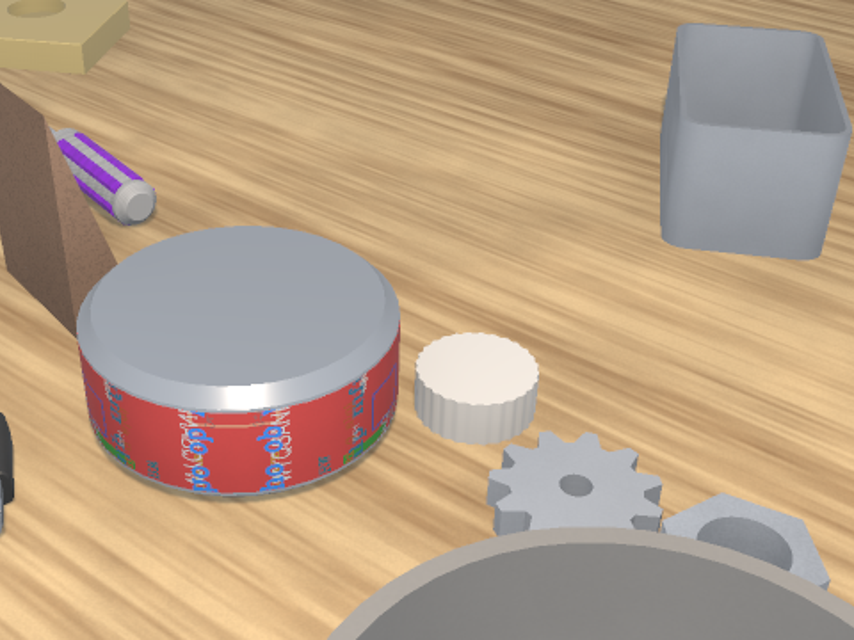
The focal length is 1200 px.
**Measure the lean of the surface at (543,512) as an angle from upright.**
~90 degrees

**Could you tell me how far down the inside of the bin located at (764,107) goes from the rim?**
~1.7 inches

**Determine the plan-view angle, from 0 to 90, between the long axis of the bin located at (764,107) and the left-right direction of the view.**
~81 degrees

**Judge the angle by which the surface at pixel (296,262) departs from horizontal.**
~0 degrees

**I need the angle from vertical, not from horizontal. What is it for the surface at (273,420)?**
~0 degrees

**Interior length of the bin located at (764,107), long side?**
~3.5 inches

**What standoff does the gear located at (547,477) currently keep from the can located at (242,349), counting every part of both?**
~1.3 inches

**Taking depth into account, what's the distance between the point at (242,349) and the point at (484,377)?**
~2.7 inches

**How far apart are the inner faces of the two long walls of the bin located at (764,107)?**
~1.9 inches

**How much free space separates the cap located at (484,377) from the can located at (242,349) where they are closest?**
~0.2 inches

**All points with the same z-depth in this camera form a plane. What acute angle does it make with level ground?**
~56 degrees

